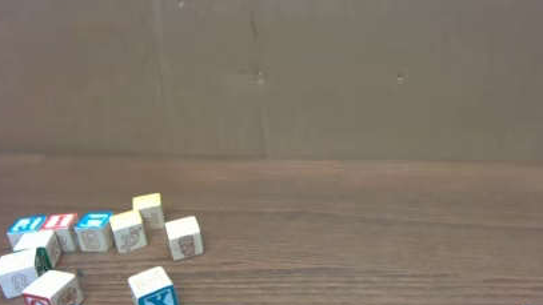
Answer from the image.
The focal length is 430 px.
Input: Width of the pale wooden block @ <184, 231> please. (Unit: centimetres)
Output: I'd say 3.1 cm.
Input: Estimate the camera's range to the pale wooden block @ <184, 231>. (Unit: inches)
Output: Somewhere near 16.9 in.
